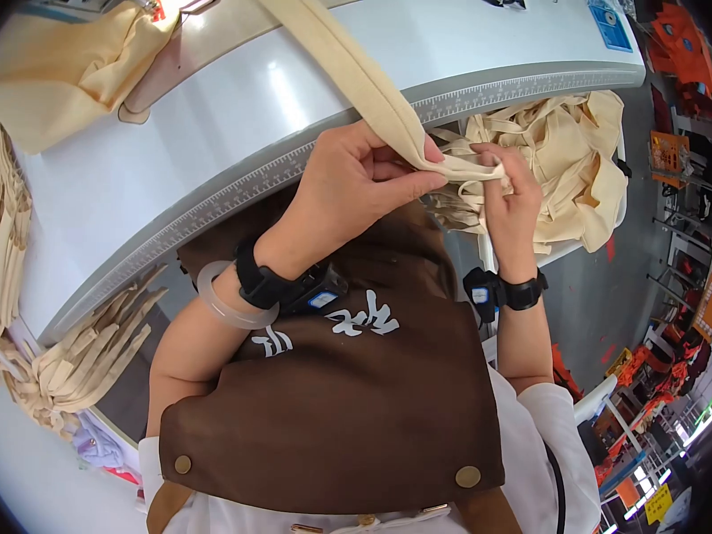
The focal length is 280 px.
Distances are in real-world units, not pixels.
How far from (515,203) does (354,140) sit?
161 millimetres

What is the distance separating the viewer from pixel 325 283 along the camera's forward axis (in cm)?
22.0

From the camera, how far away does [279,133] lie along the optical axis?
18.5cm

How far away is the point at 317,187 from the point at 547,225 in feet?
2.138

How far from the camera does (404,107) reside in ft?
0.454

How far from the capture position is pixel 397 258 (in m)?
0.353

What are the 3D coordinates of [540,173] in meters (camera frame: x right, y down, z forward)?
(0.469, -0.235, 0.552)

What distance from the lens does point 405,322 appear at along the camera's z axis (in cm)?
21.6

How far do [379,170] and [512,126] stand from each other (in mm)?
462

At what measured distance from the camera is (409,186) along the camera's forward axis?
0.575 ft

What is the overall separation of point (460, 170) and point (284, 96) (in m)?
0.145

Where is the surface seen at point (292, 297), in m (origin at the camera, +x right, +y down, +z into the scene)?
(-0.053, 0.026, 0.224)

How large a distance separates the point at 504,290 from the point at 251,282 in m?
0.262

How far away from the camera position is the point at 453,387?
0.157 m

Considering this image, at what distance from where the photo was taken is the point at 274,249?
0.607 ft

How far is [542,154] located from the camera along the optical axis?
0.526 m

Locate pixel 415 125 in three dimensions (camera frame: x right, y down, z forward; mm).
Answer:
(36, -85, 147)
